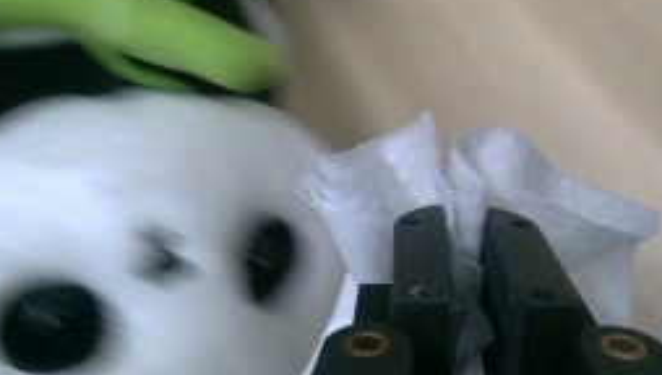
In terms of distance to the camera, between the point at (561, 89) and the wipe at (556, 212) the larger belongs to the point at (561, 89).
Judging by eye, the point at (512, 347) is 2.9 inches from the camera.
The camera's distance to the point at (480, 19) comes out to 9.6 inches.
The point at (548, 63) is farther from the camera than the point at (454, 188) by 4.8 inches.
